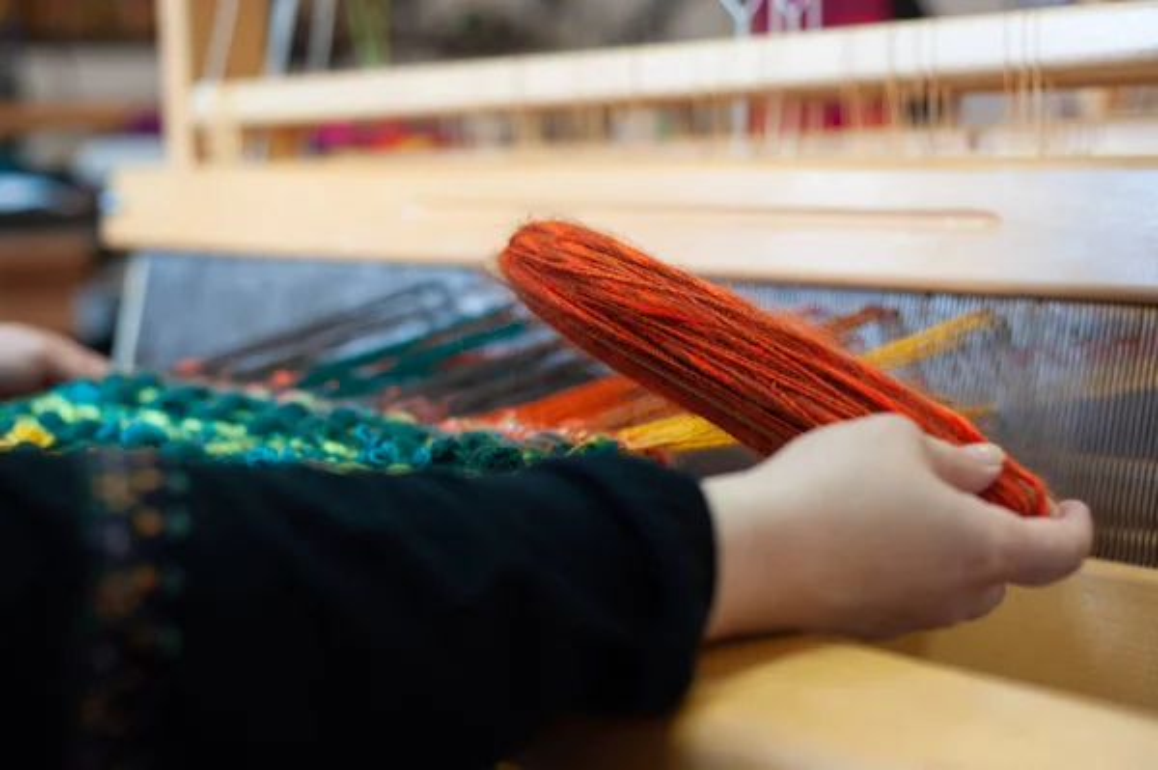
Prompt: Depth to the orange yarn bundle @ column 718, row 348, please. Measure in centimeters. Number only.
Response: 66.1

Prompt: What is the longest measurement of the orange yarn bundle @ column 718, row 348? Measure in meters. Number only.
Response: 0.200

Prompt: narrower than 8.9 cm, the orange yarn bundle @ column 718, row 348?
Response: Yes.

